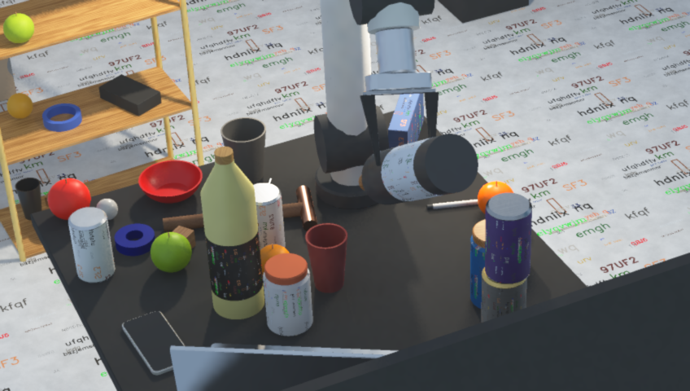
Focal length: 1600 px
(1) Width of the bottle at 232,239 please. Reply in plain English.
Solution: That'd be about 0.09 m.
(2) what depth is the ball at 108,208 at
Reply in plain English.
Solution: That's 2.92 m.
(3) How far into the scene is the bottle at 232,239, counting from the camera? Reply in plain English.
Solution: About 2.60 m from the camera.
